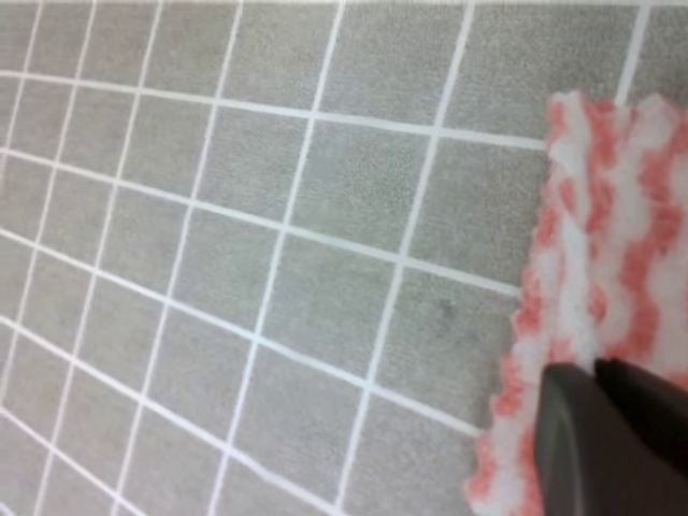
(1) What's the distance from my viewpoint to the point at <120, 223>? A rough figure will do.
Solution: approximately 10 inches
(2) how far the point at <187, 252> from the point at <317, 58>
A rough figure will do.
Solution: approximately 3 inches
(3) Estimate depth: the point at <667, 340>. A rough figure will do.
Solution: approximately 6 inches
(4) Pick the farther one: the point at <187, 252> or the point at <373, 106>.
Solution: the point at <187, 252>
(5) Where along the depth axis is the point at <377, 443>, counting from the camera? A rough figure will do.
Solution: approximately 7 inches
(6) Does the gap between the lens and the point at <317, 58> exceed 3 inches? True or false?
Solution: true
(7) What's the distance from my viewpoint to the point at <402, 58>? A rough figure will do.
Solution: approximately 8 inches
